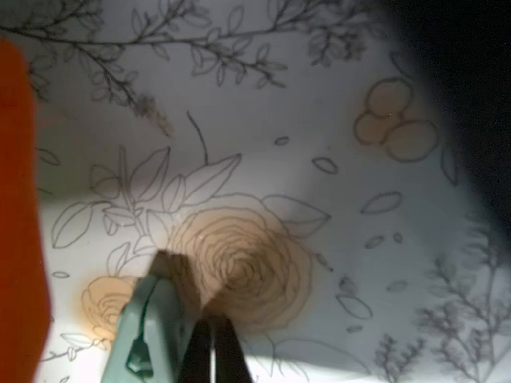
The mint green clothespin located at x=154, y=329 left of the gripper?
Yes.
